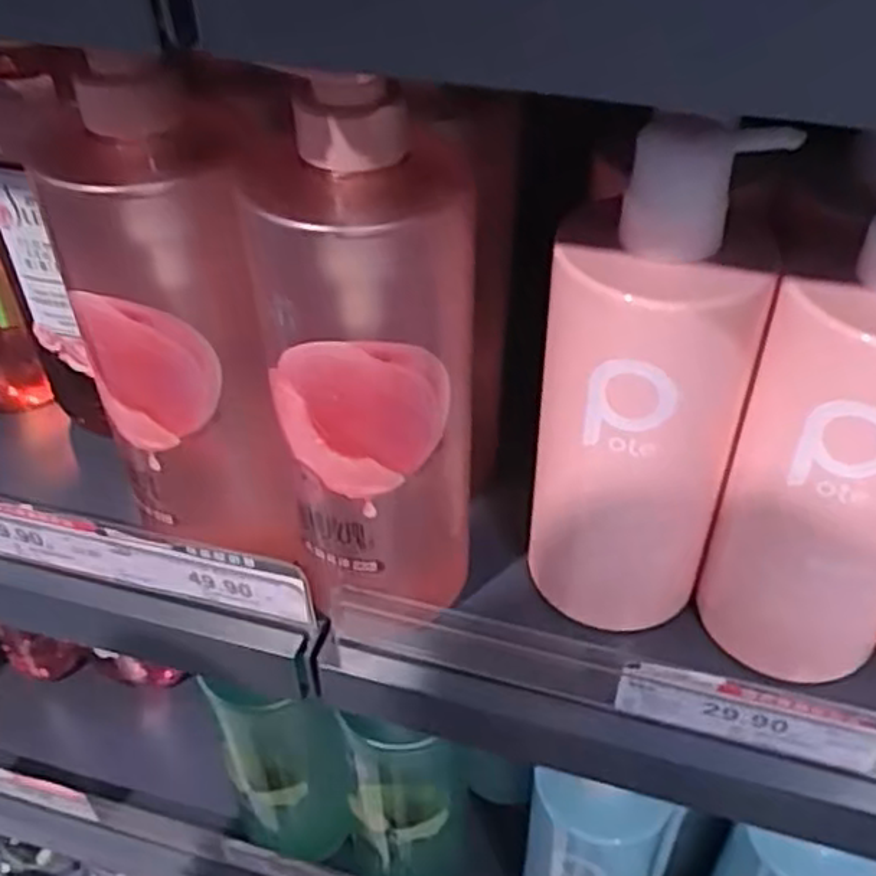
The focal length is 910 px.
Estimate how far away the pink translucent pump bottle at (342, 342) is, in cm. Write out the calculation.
Edges: (328, 73), (328, 608)
Actual size ≈ 21.2 cm
Size in pixels = 608 − 73 = 535 px
Depth = focal length × actual size ÷ size in pixels = 910 × 21.2 ÷ 535 = 36.1 cm
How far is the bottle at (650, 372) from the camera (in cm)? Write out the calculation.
Edges: (692, 116), (597, 630)
Actual size ≈ 20.6 cm
Size in pixels = √((692 − 597)² + (630 − 116)²) = 523 px
Depth = focal length × actual size ÷ size in pixels = 910 × 20.6 ÷ 523 = 35.8 cm
